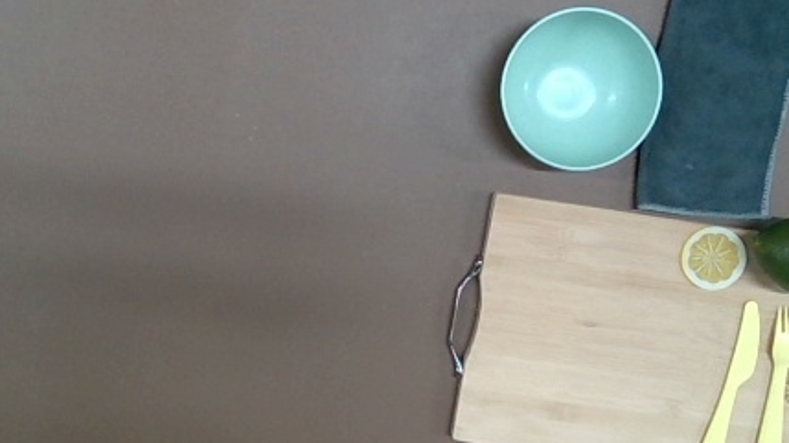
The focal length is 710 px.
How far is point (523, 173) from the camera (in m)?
0.642
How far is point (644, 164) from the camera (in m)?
0.637
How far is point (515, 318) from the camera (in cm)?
65.0
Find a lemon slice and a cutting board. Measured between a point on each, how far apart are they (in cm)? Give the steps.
Lemon slice: at (714, 256), depth ≈ 63.7 cm
Cutting board: at (600, 355), depth ≈ 65.2 cm
Offset across the image ≈ 13.5 cm
Depth offset = 65.2 − 63.7 = 1.5 cm
Straight-line distance = √(offset across the image² + depth offset²) = √(13.5² + 1.5²) = 13.6 cm
